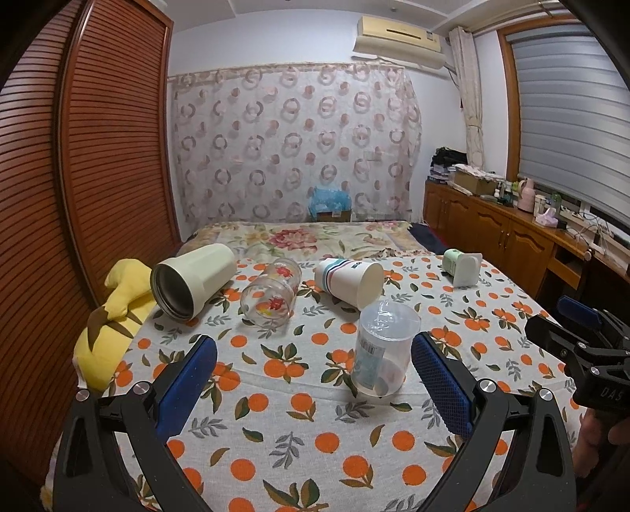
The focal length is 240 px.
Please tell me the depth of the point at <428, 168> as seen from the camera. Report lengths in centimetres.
The point at <428, 168> sits about 212.3 centimetres away.
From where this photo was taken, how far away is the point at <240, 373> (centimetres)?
The camera is 23.9 centimetres from the point at <240, 373>.
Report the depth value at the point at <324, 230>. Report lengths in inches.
57.7 inches from the camera.
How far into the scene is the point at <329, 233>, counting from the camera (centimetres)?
I'd estimate 140.5 centimetres.
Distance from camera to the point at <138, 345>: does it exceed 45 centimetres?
no
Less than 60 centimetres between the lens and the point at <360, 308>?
yes
